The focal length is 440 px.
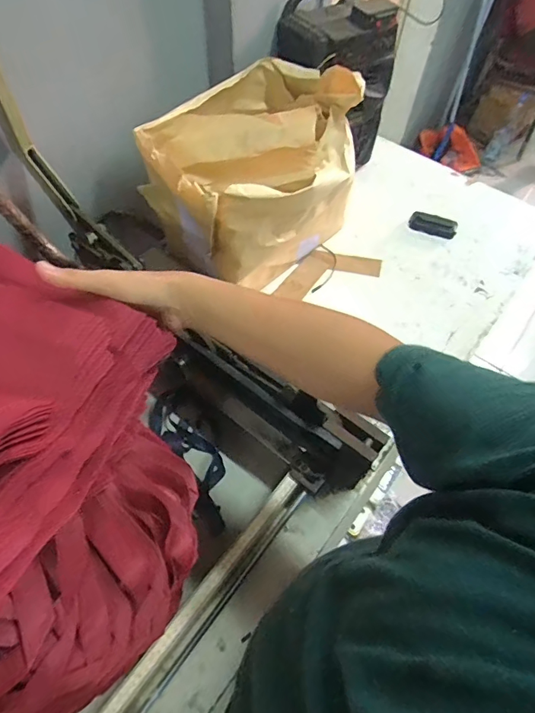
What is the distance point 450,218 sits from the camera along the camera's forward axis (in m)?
1.103

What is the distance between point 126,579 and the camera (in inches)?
15.31

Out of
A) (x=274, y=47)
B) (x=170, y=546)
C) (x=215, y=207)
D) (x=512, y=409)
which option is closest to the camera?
(x=512, y=409)

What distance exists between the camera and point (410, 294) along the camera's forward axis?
0.955 m

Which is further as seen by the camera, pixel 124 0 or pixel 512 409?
pixel 124 0

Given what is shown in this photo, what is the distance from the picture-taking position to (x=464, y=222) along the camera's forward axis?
107.0cm

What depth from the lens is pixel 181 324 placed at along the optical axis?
421 millimetres

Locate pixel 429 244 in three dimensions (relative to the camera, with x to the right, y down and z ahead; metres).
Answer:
(0.385, -0.267, 1.048)

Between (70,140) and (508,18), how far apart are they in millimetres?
2188

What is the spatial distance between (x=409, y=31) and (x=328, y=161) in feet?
4.522

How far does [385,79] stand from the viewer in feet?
3.161

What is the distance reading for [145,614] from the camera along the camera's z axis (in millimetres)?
390

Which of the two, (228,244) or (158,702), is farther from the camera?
(228,244)

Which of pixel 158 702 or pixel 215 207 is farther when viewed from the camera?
pixel 215 207

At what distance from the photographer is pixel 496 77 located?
2232 millimetres

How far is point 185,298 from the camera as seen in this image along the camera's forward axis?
1.334 feet

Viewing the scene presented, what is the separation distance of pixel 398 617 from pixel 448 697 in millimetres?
48

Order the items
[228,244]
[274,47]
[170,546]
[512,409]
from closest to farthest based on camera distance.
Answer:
[512,409], [170,546], [228,244], [274,47]

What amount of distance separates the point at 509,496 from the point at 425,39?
2075 mm

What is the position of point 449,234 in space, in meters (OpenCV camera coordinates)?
(0.444, -0.298, 1.074)

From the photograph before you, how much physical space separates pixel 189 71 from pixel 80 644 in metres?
0.937

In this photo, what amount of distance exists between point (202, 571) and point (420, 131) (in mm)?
2510

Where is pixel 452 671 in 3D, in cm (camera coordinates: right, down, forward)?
(7.7, 13.1, 18.3)
